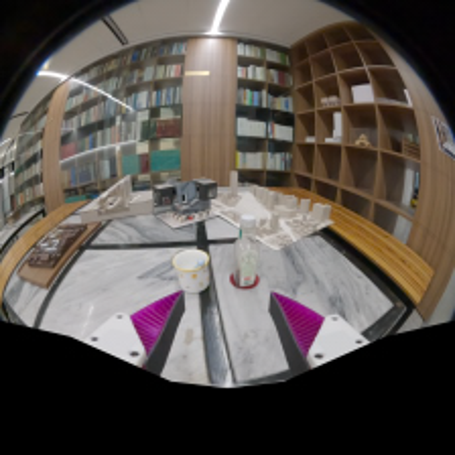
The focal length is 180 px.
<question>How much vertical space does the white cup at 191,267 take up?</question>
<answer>3.8 inches</answer>
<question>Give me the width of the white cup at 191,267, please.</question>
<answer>3.1 inches</answer>
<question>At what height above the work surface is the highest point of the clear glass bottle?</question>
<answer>8.2 inches</answer>
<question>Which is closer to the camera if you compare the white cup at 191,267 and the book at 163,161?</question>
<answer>the white cup</answer>
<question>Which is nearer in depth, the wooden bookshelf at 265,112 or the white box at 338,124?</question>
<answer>the white box</answer>
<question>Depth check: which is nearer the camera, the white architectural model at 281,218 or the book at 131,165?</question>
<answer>the white architectural model</answer>
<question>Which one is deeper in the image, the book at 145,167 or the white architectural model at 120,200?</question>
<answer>the book</answer>
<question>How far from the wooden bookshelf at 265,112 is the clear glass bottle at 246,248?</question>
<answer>108.1 inches</answer>
